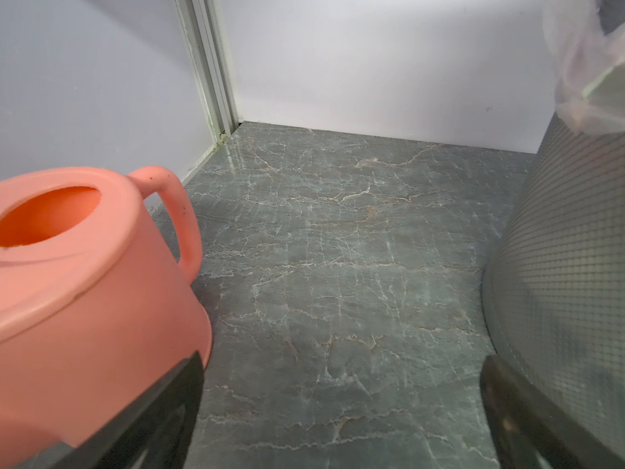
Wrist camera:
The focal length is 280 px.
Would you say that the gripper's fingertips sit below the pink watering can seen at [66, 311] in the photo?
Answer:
yes
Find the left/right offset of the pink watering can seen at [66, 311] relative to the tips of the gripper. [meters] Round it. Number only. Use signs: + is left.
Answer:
0.10
